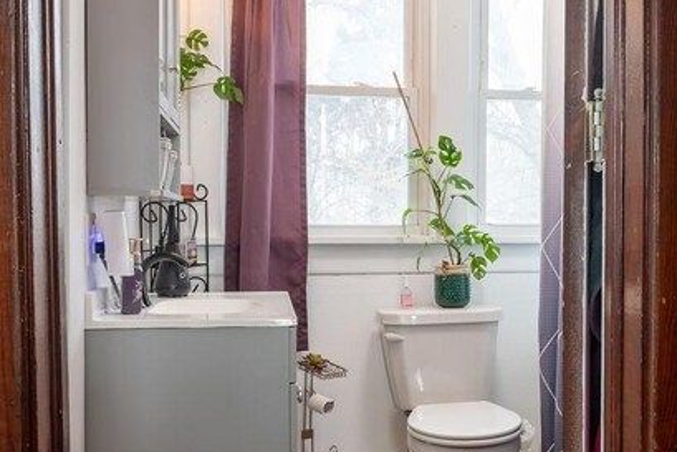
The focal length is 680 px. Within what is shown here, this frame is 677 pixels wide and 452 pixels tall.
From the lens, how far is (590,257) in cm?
99

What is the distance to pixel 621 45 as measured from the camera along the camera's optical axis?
2.61 feet

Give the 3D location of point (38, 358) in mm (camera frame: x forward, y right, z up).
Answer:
(883, -368, -165)

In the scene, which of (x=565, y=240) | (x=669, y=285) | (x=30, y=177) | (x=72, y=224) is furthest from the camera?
(x=72, y=224)

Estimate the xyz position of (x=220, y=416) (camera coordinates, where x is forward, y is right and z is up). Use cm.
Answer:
(165, -28, -46)

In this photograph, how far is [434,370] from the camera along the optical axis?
7.73 ft

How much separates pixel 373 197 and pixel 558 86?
0.89 m

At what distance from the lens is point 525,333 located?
2.62 m

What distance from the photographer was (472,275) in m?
2.54

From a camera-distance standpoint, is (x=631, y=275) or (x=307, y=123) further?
(x=307, y=123)

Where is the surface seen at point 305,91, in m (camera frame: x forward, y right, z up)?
(2.59, -0.12, 0.50)

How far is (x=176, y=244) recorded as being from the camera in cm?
241

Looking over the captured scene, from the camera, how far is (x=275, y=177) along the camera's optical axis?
256cm

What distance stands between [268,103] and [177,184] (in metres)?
0.45

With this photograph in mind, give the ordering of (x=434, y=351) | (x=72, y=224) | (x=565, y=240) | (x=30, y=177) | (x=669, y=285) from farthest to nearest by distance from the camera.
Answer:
(x=434, y=351) → (x=72, y=224) → (x=565, y=240) → (x=30, y=177) → (x=669, y=285)

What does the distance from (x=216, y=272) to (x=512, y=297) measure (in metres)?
1.14

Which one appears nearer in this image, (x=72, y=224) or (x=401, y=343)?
(x=72, y=224)

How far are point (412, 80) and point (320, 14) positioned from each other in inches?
17.3

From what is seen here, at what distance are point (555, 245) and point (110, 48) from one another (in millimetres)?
1389

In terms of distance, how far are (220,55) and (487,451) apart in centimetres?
168

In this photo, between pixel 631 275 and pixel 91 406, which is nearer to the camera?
pixel 631 275

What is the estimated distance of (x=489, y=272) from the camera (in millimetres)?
2612

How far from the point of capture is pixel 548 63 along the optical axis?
2.13 metres
